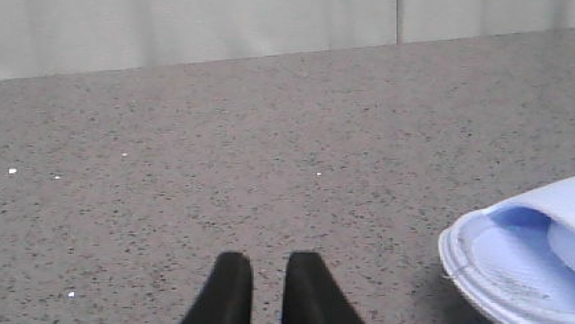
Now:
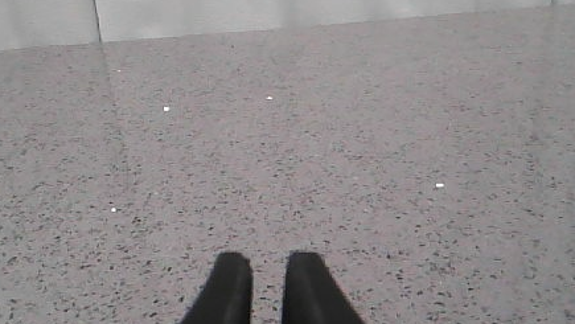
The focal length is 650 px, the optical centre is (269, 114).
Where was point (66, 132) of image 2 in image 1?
out of view
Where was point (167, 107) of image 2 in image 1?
[13, 169]
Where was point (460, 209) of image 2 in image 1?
hidden
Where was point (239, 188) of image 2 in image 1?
[89, 268]
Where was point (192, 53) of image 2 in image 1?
[43, 99]
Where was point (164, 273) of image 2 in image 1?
out of view
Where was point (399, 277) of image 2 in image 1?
out of view
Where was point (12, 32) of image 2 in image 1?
out of view
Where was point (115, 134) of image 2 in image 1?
out of view
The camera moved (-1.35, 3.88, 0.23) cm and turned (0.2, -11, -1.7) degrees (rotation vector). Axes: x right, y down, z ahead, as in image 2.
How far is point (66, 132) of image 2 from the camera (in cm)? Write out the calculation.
Match in image 1: out of view, so can't triangulate
Depth ≈ 43.4 cm
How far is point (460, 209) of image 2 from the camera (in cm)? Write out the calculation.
Match in image 1: hidden, so can't triangulate
Depth ≈ 30.8 cm
